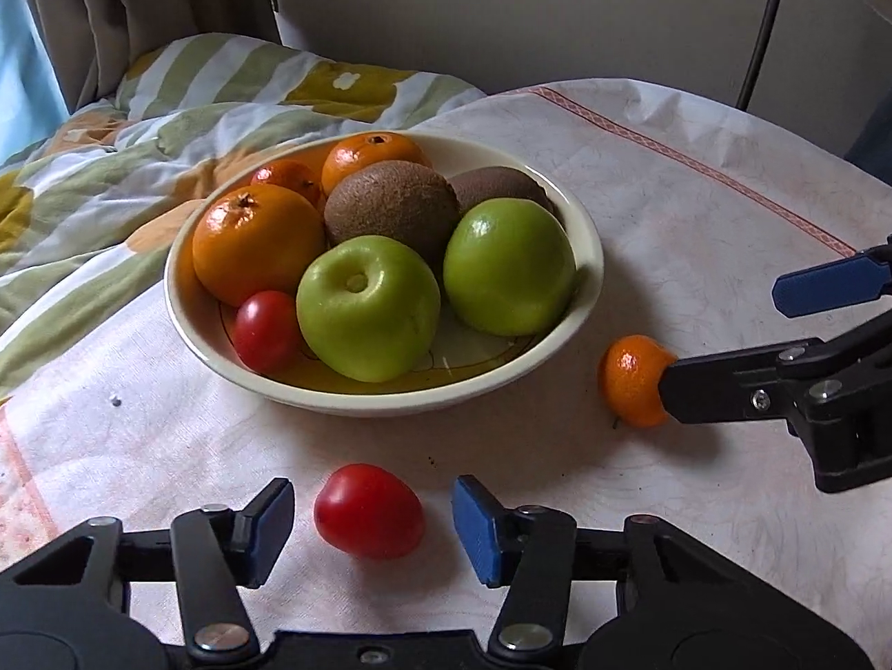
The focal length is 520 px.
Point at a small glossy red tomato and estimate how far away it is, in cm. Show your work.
Position in the image: (265, 331)
Edges: (258, 293), (272, 371)
Span in pixels = sqrt((272 - 258)^2 + (371 - 293)^2) = 79 px
Real span: about 3.2 cm
Distance from the camera = focal length * real span / span in pixels = 520 * 3.2 / 79 = 21.1 cm
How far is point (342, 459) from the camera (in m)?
0.196
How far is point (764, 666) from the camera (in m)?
0.045
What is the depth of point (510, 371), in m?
0.173
